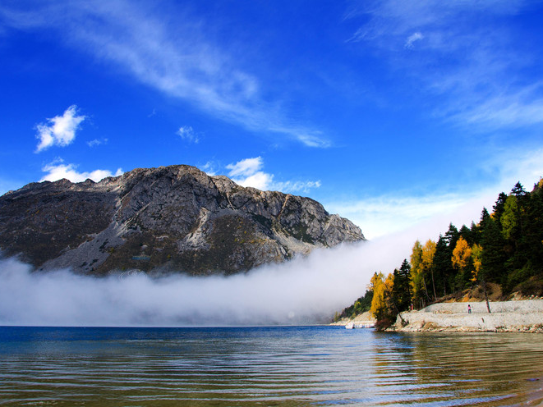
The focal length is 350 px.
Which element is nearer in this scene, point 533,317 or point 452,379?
point 452,379

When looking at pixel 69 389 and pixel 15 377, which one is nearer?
pixel 69 389

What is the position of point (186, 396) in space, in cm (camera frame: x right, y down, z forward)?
(-360, 811, 1477)

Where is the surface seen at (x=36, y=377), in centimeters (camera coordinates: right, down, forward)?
(-1430, 1061, 2119)

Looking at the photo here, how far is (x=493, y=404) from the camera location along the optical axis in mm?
11424

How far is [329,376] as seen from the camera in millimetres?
20325

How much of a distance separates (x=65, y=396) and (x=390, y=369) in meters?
17.7

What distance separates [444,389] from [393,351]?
2176 centimetres

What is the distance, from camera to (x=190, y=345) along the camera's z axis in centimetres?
5669

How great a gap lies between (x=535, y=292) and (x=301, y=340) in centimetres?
3920

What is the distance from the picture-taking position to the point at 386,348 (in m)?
39.4

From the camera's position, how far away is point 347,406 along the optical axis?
12.1m

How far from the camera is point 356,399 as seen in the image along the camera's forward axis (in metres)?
13.4

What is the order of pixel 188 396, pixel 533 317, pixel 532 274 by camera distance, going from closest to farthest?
pixel 188 396 < pixel 533 317 < pixel 532 274

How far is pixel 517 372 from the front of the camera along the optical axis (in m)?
18.2

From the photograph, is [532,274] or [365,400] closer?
[365,400]

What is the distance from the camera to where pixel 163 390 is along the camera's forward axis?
53.3 feet

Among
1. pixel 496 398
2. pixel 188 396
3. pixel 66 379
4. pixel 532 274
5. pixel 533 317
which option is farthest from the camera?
pixel 532 274

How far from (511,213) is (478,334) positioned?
1220 inches

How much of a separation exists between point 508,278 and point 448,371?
5391 cm

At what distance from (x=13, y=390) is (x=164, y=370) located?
9.69 m

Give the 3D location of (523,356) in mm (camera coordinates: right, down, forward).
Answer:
(17087, 10393, 24488)

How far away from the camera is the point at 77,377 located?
833 inches
